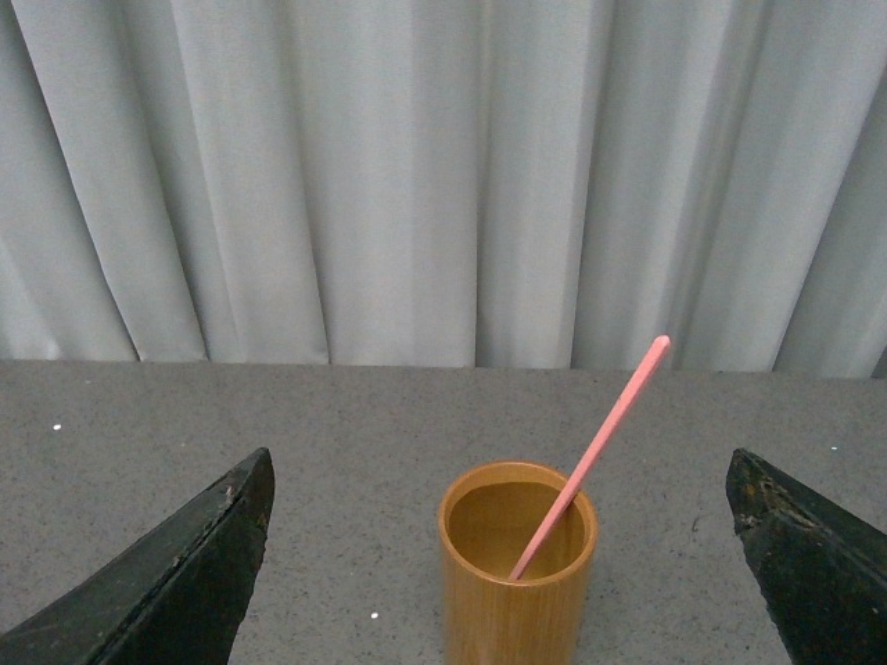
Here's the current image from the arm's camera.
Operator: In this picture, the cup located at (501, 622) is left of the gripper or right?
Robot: right
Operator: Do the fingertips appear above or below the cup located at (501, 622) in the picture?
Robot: above
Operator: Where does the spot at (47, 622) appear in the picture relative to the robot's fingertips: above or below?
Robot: below
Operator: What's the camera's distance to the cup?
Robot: about 0.273 m
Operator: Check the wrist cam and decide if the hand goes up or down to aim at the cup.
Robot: down
